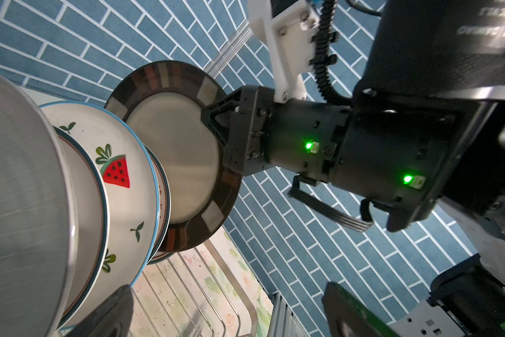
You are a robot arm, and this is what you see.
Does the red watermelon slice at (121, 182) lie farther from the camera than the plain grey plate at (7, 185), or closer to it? farther
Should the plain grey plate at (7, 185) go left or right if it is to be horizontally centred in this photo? right
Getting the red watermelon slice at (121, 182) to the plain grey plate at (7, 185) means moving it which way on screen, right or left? left
